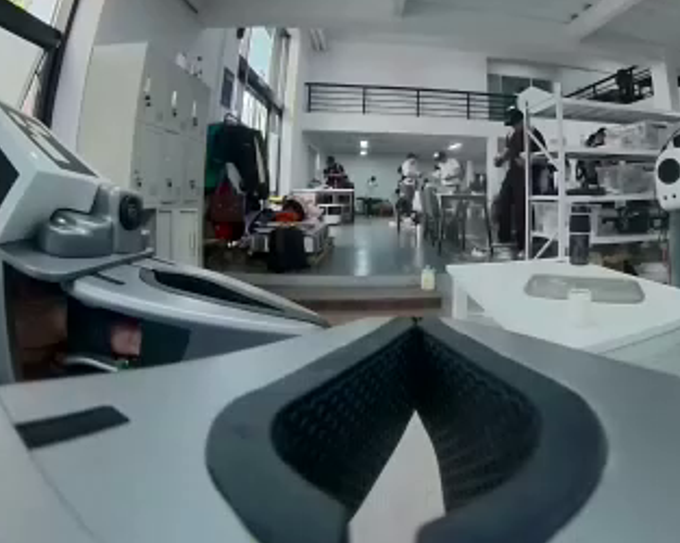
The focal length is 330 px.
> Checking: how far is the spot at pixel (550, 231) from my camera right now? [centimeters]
Roughly 262.2 centimeters from the viewpoint.
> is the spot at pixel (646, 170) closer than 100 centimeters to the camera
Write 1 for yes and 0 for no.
0
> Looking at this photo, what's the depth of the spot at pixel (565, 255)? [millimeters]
Approximately 2312 millimeters.
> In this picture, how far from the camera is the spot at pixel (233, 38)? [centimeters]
Approximately 344.0 centimeters.
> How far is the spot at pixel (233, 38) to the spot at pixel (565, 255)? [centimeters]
About 440.3 centimeters.
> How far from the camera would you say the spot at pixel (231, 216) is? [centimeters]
Estimated at 324.7 centimeters.
